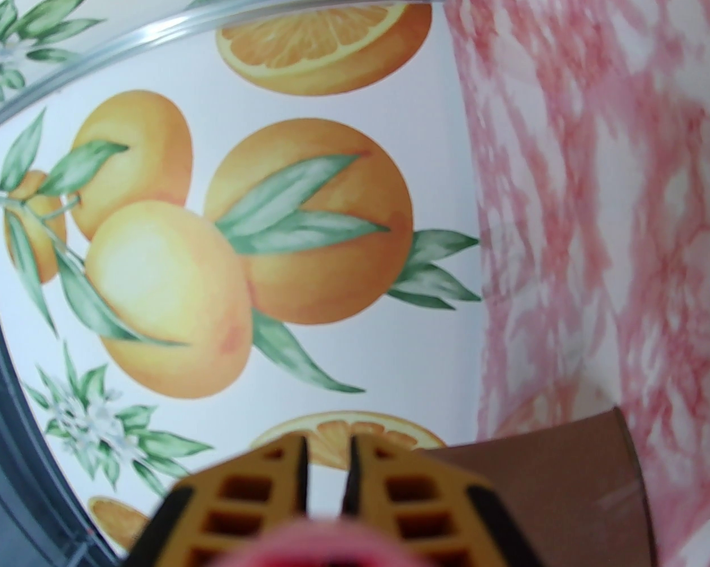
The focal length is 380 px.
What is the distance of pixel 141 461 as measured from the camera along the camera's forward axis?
579 millimetres

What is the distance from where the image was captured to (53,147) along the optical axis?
0.433 m

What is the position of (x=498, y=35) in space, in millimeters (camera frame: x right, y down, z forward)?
(134, -219, 261)

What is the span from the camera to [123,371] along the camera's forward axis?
52.8 cm

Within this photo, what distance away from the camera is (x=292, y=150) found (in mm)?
447

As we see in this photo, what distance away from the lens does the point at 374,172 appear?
45.4 centimetres

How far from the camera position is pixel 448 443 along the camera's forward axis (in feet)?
1.805

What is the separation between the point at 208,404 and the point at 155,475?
25.8cm

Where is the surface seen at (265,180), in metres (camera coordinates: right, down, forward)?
(-0.113, -0.131, 0.456)

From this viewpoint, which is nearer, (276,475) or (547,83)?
(276,475)

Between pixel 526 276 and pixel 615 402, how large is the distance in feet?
0.536

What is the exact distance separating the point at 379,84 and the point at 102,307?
1.745ft

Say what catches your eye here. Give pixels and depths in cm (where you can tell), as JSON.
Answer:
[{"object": "frame rail", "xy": [105, 52], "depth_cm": 37.4}, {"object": "utility knife", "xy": [331, 545]}]

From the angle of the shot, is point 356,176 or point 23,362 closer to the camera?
point 356,176

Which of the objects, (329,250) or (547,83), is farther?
(329,250)

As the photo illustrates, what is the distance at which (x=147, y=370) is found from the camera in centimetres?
52.6

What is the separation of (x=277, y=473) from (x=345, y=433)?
515mm

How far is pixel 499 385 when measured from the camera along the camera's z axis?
16.17 inches
